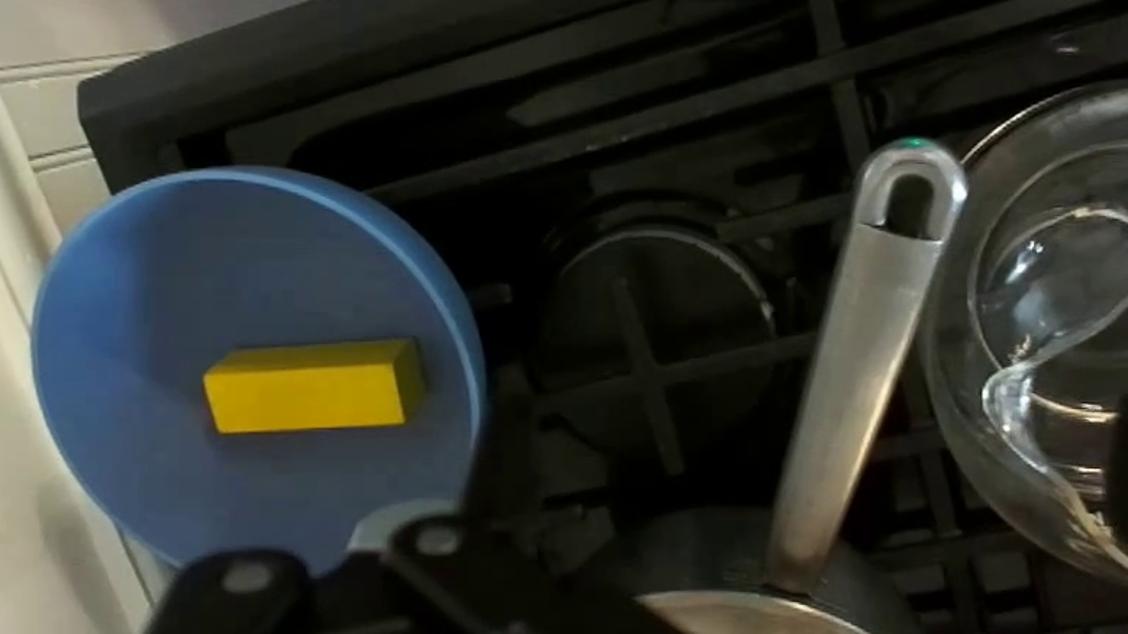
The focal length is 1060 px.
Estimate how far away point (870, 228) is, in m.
0.293
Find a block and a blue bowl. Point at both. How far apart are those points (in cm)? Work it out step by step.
Block: pixel (306, 393), depth ~ 42.4 cm
Blue bowl: pixel (142, 315), depth ~ 42.9 cm
Difference across the image ~ 7.4 cm
Depth difference = 42.9 - 42.4 = 0.5 cm
Straight-line distance = sqrt(difference across the image**2 + depth difference**2) = sqrt(7.4**2 + 0.5**2) = 7.4 cm
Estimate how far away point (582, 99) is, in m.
0.425
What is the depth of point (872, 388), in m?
0.316
